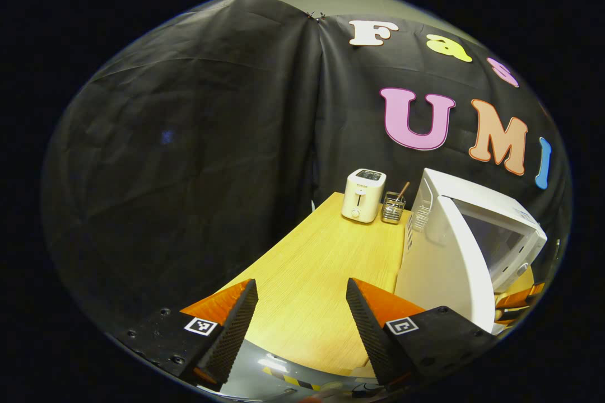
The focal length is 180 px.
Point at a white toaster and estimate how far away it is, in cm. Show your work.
Position in the image: (363, 195)
Endpoints: (344, 191), (380, 199)
Apparent span = √((380 - 344)² + (199 - 191)²) = 37 px
Physical span ≈ 12.6 cm
Distance from the camera = focal length · physical span / apparent span = 180 · 12.6 / 37 = 61.3 cm
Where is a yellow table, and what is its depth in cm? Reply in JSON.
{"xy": [314, 274], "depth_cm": 38.4}
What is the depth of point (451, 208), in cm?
21.8
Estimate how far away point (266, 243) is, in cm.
64.5
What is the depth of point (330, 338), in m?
0.230
